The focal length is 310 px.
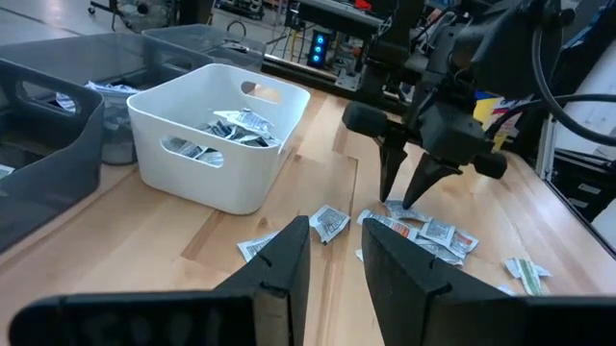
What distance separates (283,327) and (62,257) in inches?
9.23

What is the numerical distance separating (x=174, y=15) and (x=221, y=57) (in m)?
2.987

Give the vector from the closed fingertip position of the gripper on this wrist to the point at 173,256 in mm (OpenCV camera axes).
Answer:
(-115, 43, 129)

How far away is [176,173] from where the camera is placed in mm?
275

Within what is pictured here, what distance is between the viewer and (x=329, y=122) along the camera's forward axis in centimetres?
53.3

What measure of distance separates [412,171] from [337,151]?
0.115 meters

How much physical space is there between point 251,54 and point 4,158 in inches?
17.59

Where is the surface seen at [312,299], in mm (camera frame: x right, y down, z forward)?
(1, 95, 238)

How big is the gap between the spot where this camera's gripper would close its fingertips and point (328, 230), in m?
0.196

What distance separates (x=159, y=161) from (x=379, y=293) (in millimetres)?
244

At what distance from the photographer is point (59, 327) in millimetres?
36

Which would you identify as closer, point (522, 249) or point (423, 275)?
point (423, 275)

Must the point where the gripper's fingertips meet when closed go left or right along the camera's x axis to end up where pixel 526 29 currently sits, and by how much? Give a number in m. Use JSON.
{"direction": "right", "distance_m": 0.146}

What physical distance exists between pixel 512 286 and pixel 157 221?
34.1cm

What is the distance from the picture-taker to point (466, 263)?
31.9 centimetres

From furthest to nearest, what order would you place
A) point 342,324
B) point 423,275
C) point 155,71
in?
1. point 155,71
2. point 342,324
3. point 423,275

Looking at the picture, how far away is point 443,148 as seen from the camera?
0.265m

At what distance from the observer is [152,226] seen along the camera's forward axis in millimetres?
256

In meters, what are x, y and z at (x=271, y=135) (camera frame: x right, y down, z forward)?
(-0.046, -0.047, 0.370)

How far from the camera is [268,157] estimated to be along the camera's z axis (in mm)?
265

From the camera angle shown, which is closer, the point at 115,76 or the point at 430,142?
the point at 430,142

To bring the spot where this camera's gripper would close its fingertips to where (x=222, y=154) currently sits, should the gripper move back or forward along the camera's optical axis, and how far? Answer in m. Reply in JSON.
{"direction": "forward", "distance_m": 0.144}

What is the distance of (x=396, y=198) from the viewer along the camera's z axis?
386 mm

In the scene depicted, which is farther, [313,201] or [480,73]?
[313,201]

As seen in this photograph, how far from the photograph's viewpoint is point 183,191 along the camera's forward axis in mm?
285

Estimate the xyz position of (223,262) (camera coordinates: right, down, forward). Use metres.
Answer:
(-0.069, 0.069, 0.246)

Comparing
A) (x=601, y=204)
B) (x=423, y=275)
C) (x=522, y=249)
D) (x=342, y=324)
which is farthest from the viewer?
(x=601, y=204)
